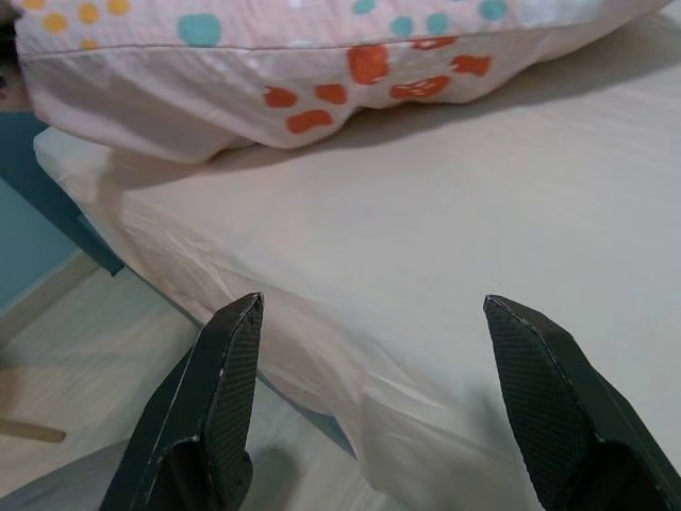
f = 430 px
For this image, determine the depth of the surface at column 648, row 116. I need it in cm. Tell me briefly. About 28.9 cm from the camera.
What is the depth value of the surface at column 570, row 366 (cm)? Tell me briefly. 8.0 cm.
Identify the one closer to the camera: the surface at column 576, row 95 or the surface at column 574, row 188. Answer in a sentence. The surface at column 574, row 188 is closest.
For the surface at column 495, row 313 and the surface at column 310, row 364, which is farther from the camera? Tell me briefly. The surface at column 310, row 364, I'd say.
